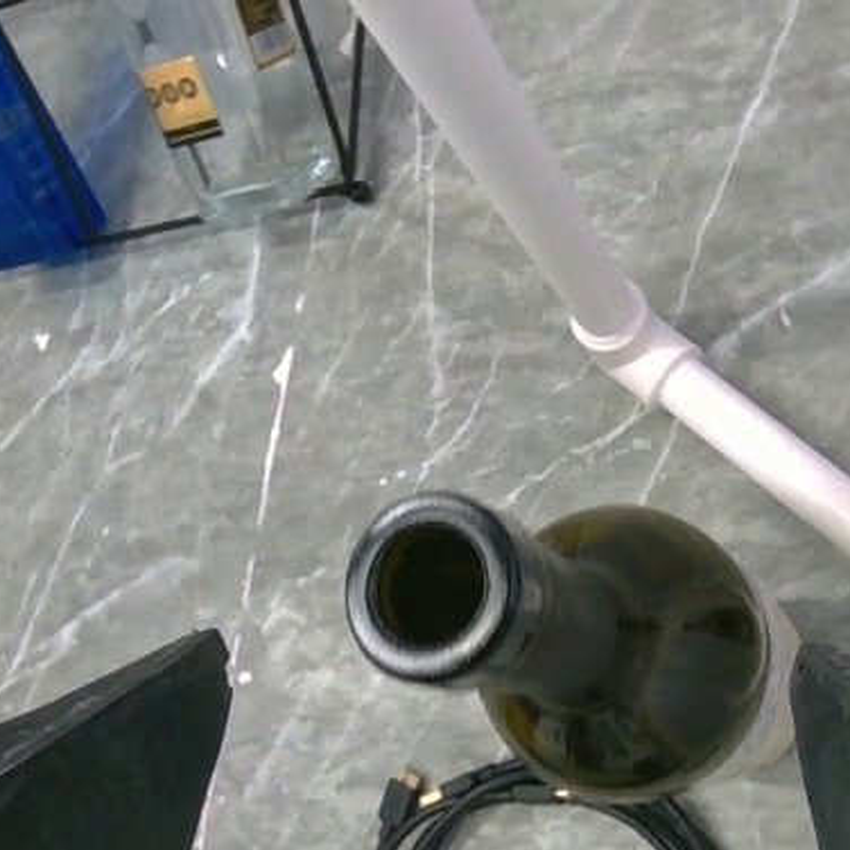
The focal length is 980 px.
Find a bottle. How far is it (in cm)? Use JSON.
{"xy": [620, 645], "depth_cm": 20.1}
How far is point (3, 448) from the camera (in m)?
0.582
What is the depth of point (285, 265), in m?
0.536
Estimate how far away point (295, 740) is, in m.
0.480
